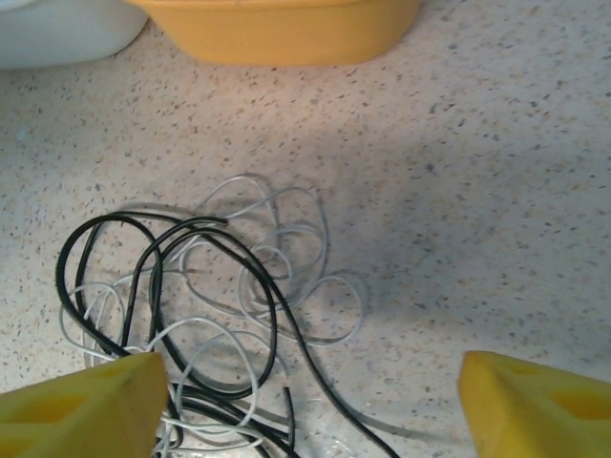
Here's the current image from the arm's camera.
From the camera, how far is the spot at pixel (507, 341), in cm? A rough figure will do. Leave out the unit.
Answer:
17
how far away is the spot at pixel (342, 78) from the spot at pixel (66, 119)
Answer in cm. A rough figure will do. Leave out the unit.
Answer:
17
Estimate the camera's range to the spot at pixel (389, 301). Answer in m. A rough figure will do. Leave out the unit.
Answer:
0.18
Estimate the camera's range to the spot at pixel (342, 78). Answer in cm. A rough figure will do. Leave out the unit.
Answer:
20
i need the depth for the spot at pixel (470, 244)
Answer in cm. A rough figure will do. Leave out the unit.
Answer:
18
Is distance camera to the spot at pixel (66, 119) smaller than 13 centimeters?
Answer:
no
